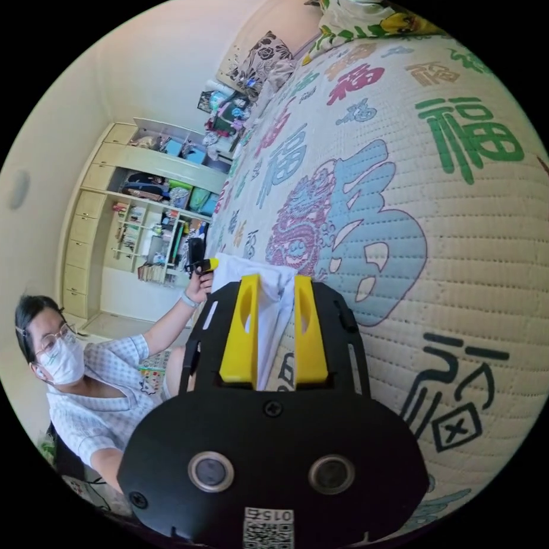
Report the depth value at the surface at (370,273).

I'd estimate 10.1 cm.

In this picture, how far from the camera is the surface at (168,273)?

Close to 225.1 cm.

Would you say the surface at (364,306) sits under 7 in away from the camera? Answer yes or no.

yes

